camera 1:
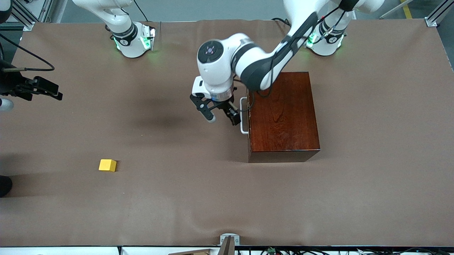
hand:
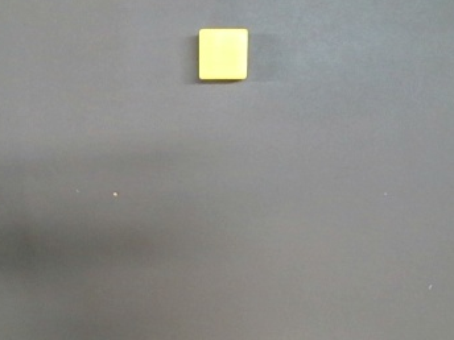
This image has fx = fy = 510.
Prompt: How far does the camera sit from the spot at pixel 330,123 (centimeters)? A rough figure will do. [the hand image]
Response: 59

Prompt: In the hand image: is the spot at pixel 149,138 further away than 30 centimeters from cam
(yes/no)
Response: yes

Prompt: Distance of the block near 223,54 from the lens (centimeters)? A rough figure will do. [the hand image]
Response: 53

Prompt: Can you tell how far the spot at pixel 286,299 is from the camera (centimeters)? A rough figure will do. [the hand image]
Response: 62

